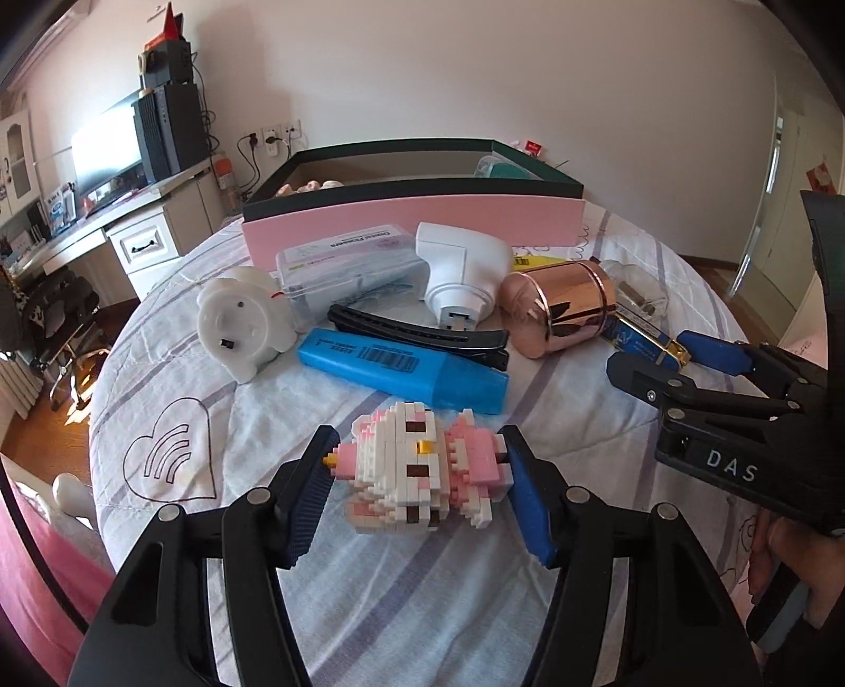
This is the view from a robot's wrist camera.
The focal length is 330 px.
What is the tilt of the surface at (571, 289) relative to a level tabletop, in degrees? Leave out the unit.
25
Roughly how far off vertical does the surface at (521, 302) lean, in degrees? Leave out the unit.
4
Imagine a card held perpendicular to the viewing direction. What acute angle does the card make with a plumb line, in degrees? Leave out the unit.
43
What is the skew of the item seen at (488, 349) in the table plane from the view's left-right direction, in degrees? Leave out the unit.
20
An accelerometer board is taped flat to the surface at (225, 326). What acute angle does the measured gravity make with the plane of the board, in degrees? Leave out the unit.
17
